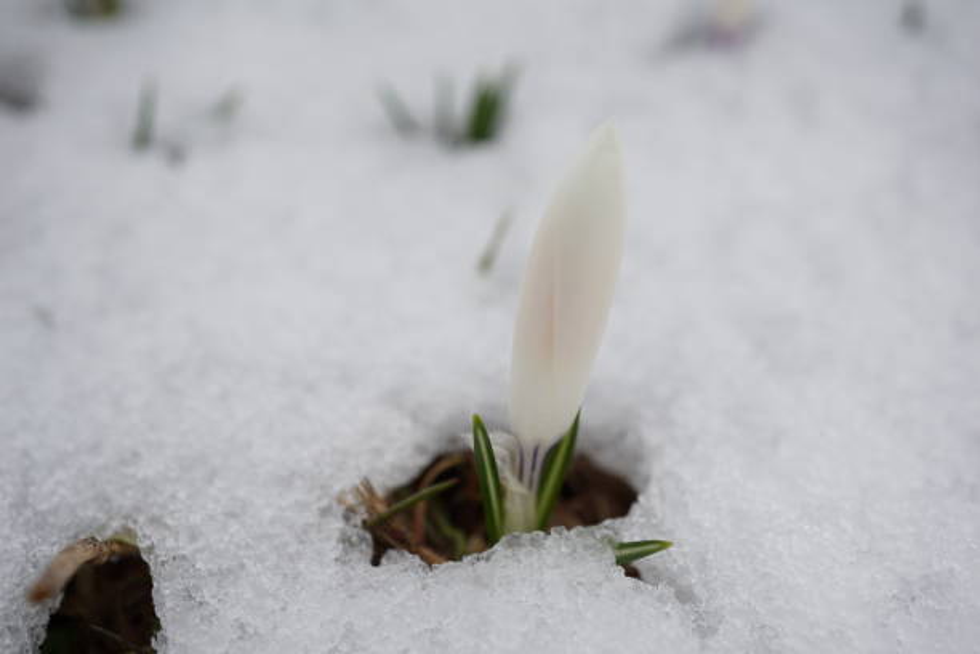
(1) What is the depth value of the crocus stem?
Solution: 6.3 in
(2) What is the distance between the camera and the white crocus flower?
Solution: 5.3 in
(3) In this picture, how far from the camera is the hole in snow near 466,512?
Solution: 7.4 in
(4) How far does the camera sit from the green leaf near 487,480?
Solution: 6.2 in
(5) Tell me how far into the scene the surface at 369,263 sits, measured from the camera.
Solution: 8.2 in
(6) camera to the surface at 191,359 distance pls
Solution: 7.3 in
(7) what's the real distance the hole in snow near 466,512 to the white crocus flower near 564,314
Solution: 2.5 in
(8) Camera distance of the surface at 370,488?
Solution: 6.5 in
